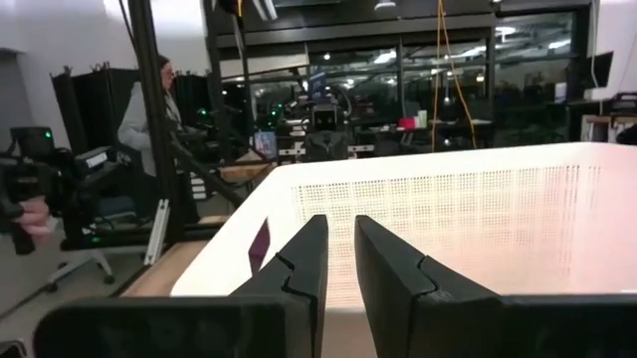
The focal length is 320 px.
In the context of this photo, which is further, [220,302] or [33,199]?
[33,199]

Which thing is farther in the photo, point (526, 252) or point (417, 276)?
point (526, 252)

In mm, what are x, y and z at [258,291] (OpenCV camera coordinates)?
(-11, 21, 61)

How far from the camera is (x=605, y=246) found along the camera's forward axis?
0.346 metres

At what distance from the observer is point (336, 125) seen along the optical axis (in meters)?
0.596

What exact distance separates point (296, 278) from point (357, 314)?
37.2 cm

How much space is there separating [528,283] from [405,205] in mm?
186

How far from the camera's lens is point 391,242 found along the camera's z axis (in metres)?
0.083

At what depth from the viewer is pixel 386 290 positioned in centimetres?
7.2

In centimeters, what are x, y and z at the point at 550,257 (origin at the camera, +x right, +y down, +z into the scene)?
(28.6, 9.5, 39.1)

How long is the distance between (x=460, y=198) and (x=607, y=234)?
5.97 inches

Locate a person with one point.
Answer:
[135, 121]

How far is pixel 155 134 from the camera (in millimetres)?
717

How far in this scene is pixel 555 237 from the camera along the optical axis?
38.7 cm

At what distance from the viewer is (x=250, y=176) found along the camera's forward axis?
1.967m

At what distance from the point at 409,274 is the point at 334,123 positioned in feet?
1.770

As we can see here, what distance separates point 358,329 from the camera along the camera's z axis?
0.380 m

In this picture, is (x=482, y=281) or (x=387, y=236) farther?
(x=482, y=281)
